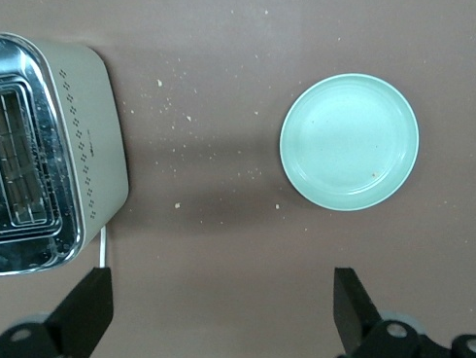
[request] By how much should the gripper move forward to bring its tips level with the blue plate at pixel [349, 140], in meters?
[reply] around 0.390 m
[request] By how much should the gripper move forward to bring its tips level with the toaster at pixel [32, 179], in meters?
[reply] around 0.241 m
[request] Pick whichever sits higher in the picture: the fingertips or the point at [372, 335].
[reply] the fingertips
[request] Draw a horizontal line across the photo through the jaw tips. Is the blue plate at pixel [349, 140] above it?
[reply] yes
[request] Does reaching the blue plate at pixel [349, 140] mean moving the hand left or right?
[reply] right
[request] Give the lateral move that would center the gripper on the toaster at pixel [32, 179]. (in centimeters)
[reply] left: 22.4 cm
